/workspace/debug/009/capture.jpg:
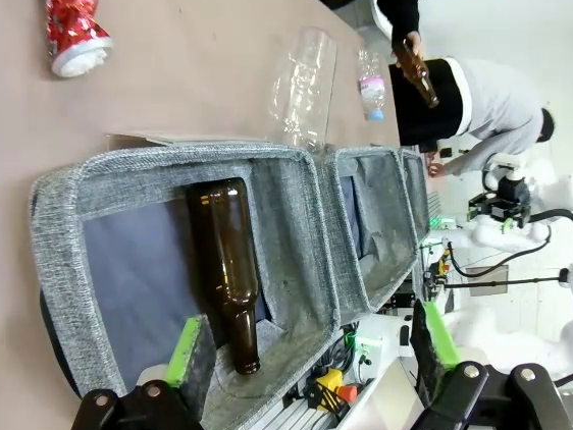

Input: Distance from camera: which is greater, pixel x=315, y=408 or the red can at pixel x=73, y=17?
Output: It's pixel x=315, y=408.
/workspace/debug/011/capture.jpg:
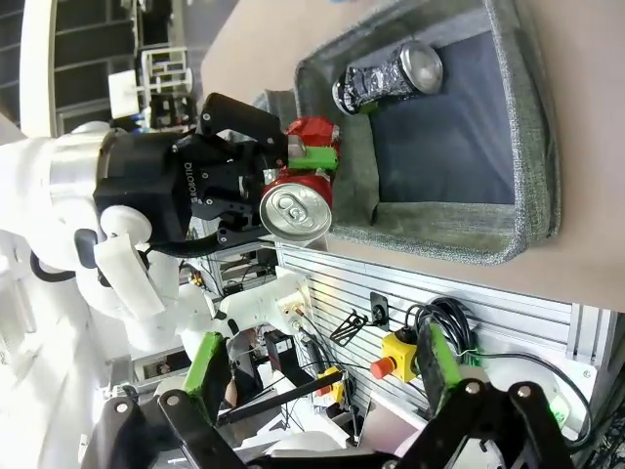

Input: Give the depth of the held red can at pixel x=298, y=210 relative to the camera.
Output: The held red can at pixel x=298, y=210 sits about 25.1 cm away.
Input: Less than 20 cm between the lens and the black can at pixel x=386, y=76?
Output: No.
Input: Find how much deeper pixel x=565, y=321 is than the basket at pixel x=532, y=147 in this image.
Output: Around 15.3 cm, I think.
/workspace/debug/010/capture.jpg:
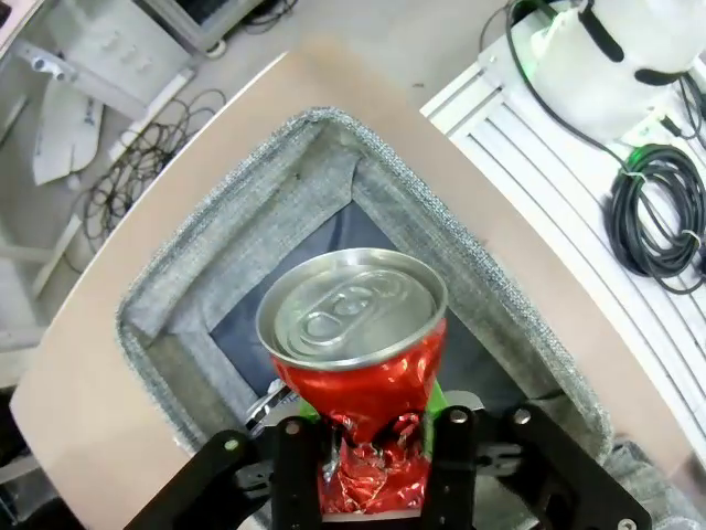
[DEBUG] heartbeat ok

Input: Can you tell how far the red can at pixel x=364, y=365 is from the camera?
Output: Close to 9.8 cm.
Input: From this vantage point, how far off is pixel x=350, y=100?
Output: Looks like 30.9 cm.
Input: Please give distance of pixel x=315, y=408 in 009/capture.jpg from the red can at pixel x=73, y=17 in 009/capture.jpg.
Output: It comes to 82.3 cm.
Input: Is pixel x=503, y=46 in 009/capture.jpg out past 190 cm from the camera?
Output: Yes.
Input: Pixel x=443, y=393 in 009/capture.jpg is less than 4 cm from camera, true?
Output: No.
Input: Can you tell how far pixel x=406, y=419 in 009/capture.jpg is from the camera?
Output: The camera is 113.2 cm from pixel x=406, y=419 in 009/capture.jpg.
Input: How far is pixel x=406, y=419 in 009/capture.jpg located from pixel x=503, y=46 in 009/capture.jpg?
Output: Straight line: 305.2 cm.
